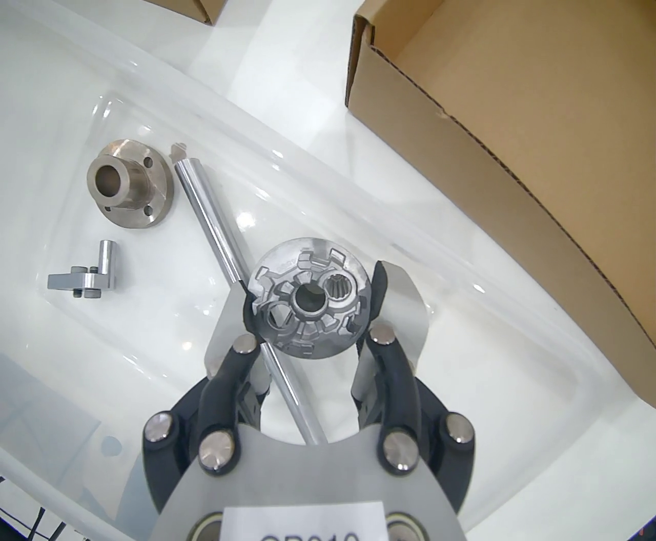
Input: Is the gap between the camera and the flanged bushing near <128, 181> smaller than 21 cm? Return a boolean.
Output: true
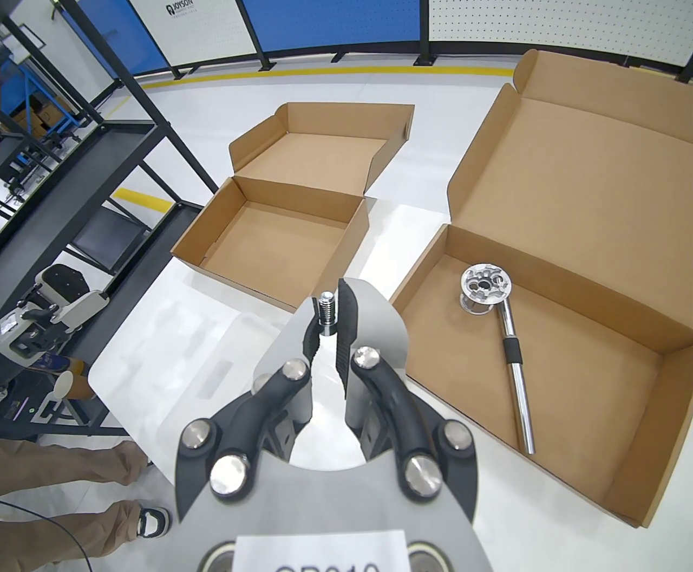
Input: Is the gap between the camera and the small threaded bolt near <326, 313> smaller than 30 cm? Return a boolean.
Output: true
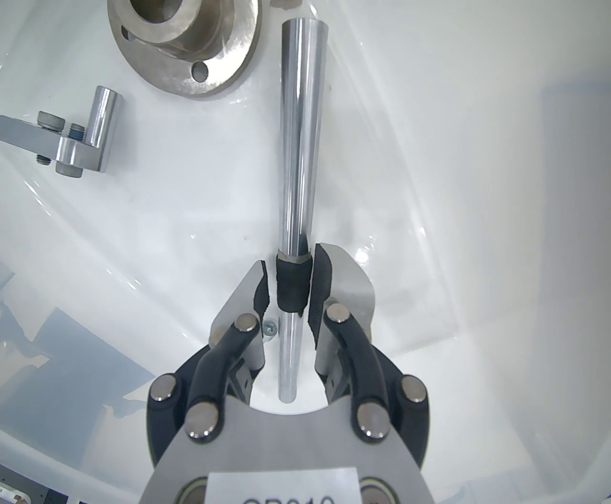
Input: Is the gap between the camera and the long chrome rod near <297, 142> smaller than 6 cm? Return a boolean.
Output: false
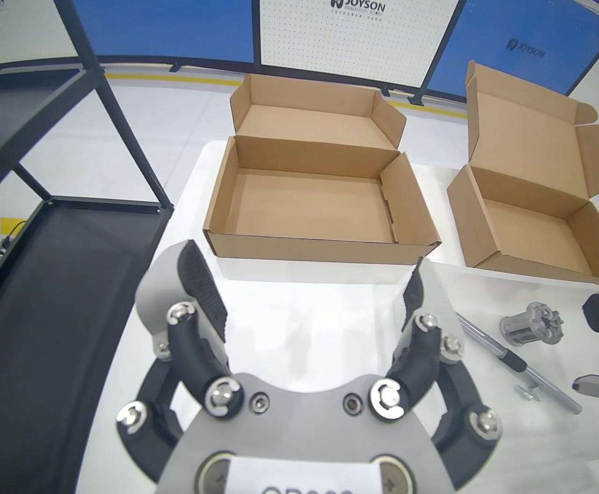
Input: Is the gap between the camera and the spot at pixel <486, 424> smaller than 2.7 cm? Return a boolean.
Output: false
